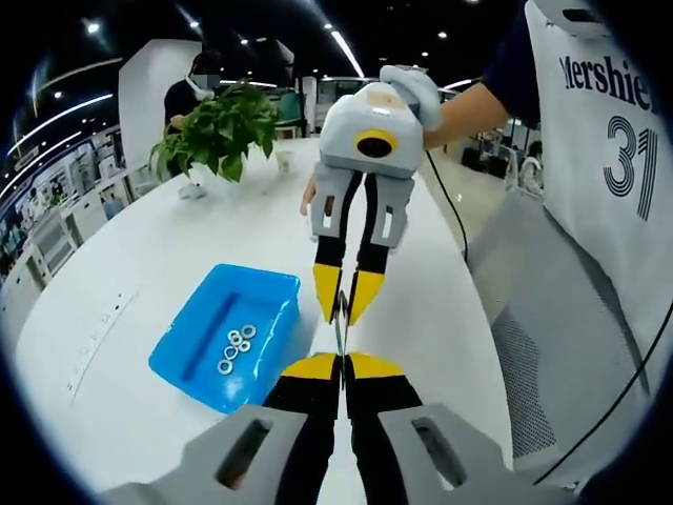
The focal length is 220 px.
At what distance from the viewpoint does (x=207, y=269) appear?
0.331m

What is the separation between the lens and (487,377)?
0.189 metres

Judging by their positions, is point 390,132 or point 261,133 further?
point 261,133

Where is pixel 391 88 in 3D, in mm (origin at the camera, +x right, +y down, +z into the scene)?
(35, -112, 118)

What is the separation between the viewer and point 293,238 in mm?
415

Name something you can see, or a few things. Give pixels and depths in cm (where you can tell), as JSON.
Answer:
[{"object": "potted plant", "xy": [215, 130], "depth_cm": 39.9}, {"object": "tweezers", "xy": [341, 331]}, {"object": "container", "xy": [210, 347], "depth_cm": 21.6}]

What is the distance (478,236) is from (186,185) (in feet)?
2.742

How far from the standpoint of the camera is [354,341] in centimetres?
24.2

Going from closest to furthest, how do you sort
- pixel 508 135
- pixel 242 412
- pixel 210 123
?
pixel 242 412 < pixel 210 123 < pixel 508 135

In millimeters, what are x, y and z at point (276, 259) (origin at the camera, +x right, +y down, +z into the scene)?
(-108, 9, 361)

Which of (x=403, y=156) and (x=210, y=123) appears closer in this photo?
(x=403, y=156)

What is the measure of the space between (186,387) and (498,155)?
629.1 centimetres

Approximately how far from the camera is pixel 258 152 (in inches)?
46.23

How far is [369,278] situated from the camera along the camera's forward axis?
170 mm

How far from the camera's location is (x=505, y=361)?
22.0 centimetres

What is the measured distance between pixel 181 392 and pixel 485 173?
233.99 inches

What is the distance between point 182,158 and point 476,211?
3026mm

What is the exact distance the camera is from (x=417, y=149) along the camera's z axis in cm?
12.9
